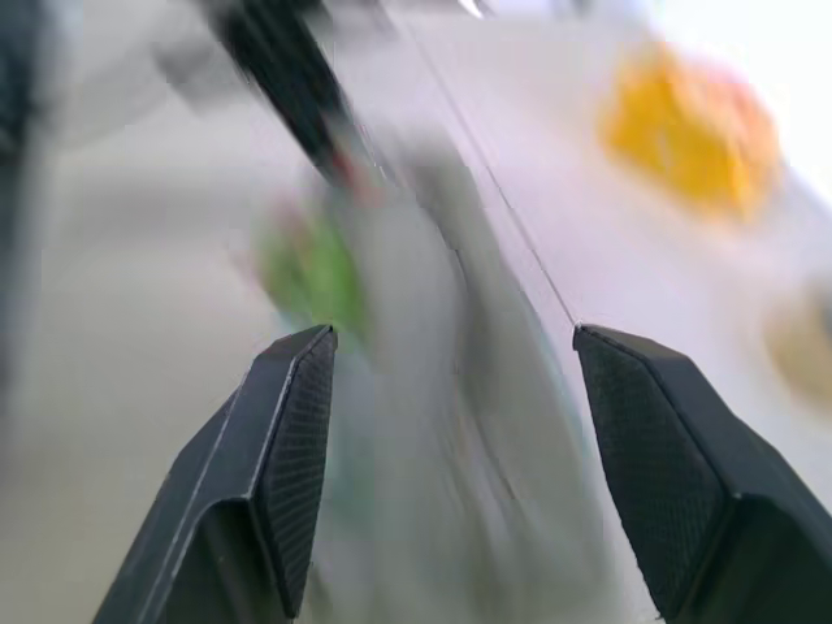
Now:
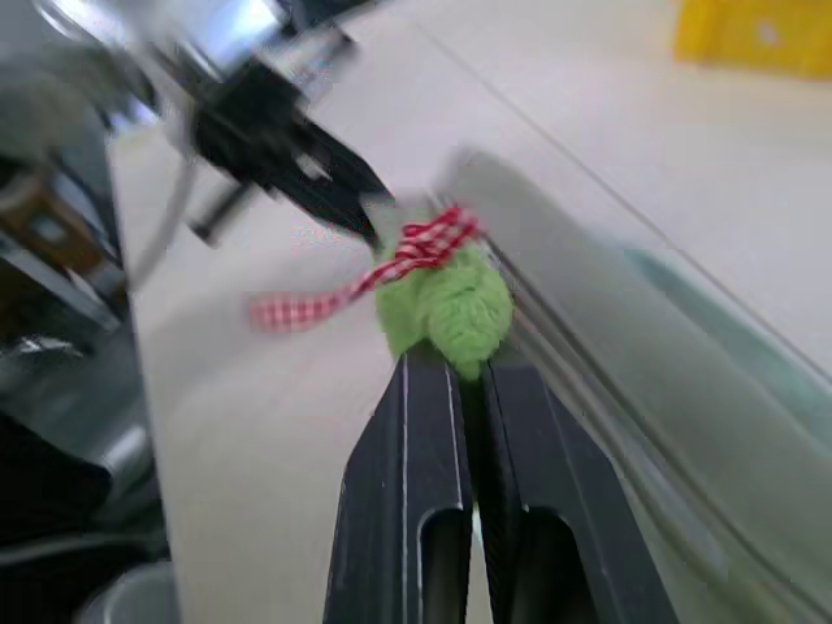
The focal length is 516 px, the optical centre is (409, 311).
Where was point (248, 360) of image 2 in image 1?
[161, 252]
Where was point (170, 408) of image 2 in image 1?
[62, 267]
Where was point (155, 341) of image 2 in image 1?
[66, 202]
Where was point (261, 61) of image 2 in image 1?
out of view
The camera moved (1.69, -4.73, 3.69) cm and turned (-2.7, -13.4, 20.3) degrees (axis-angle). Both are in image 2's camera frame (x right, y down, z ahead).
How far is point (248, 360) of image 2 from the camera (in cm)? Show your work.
Match in image 1: (161, 252)
Lens distortion: small
Corrected for the turn = (161, 252) rotated by (2.7, 13.4, -20.3) degrees = (286, 296)
Shift in y = 296 − 360 = -64 px
Pixels from centre = 296 − 311 = -15 px
Depth = (focal length × move down − pixels from centre × move ahead) ÷ shift = (516 × (-4.73) − (-15) × 3.69) ÷ (-64) = (-2440.68 − (-55.35)) ÷ (-64) = -2385.33 ÷ (-64) = 37.3 cm
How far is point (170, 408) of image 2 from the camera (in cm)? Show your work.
Match in image 1: (62, 267)
Lens distortion: small
Corrected for the turn = (62, 267) rotated by (2.7, 13.4, -20.3) degrees = (215, 339)
Shift in y = 339 − 408 = -69 px
Pixels from centre = 339 − 311 = 28 px
Depth = (focal length × move down − pixels from centre × move ahead) ÷ shift = (516 × (-4.73) − 28 × 3.69) ÷ (-69) = (-2440.68 − 103.32) ÷ (-69) = -2544 ÷ (-69) = 36.9 cm
